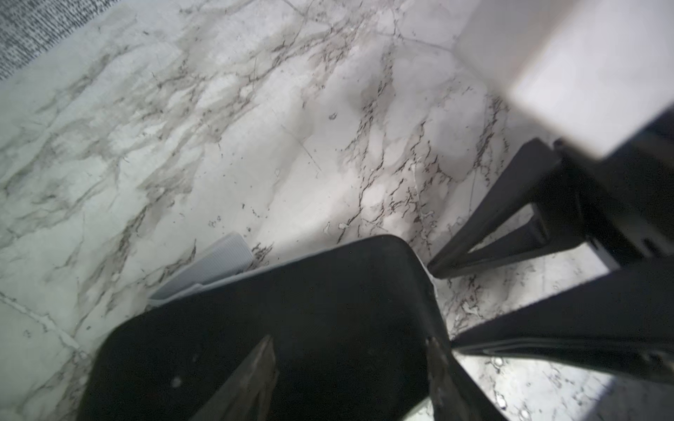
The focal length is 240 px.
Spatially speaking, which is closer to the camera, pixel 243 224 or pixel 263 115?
pixel 243 224

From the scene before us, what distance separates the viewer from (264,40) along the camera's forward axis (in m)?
0.22

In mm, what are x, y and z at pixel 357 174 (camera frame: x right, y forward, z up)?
(10, 178, 28)

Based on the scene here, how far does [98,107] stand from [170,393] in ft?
0.78

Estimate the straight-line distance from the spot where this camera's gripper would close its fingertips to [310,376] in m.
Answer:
0.03

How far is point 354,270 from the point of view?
0.12m

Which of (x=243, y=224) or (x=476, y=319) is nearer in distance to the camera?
(x=476, y=319)

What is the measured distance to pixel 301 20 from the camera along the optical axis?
0.23 metres

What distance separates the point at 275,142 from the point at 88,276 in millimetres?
158

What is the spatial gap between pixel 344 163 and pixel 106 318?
19.0 cm

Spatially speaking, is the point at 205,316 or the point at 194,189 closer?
the point at 205,316

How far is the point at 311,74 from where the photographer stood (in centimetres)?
20.8

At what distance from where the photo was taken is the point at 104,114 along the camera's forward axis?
0.21 metres

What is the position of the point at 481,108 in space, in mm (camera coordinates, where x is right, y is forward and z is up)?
(110, 189, 80)

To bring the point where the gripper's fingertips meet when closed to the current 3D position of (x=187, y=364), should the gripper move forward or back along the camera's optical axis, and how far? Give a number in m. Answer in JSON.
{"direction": "forward", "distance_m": 0.021}

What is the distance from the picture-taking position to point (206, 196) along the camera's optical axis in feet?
0.59

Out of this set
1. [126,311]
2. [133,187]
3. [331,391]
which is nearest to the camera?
[331,391]

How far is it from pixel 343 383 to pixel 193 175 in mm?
173

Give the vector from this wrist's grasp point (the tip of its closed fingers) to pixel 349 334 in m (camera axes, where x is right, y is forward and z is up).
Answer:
(0.002, 0.017, -0.003)

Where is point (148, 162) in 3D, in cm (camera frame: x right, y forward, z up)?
(-15.8, 19.0, 3.9)

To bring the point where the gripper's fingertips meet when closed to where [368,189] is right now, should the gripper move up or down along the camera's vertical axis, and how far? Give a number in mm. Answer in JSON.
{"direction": "up", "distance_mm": 68}

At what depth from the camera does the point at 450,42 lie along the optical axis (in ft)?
0.69

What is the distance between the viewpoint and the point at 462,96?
0.19 m

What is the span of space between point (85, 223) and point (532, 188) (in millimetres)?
290

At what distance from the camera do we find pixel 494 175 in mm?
173

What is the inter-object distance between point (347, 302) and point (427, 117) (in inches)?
5.88

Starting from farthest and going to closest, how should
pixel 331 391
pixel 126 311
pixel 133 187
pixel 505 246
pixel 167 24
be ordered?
pixel 167 24, pixel 133 187, pixel 126 311, pixel 505 246, pixel 331 391
